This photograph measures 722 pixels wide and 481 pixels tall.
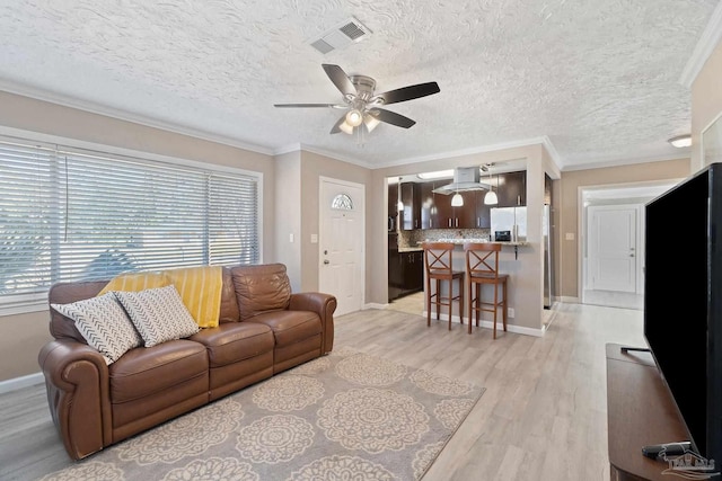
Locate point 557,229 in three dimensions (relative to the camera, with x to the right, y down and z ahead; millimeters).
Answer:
(3613, -207, 5855)

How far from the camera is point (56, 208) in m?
2.88

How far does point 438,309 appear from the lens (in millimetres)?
4781

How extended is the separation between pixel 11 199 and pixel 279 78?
7.99 ft

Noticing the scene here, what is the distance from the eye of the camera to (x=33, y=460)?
71.5 inches

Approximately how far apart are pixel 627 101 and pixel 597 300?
475cm

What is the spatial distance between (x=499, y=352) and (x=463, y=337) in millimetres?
557

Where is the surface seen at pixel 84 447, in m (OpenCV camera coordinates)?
(-1.56, 1.17, 1.79)

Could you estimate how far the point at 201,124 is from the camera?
3.61 meters

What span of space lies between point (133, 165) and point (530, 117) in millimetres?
4202

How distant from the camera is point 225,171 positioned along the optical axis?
4152 millimetres

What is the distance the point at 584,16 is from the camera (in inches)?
71.2

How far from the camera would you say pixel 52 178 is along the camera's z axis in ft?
9.37

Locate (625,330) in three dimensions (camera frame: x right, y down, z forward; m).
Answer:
(3.56, 1.21, 4.29)

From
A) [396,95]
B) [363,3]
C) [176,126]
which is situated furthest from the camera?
[176,126]

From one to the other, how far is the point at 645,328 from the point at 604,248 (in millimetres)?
7092

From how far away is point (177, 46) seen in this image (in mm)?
2129

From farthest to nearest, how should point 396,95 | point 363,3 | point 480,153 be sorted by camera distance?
point 480,153 > point 396,95 > point 363,3

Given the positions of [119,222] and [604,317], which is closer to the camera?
[119,222]

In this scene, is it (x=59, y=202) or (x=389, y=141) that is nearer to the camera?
(x=59, y=202)

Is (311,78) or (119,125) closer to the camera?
(311,78)

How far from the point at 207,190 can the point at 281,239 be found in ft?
3.80

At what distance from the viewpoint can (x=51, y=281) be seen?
2865 mm
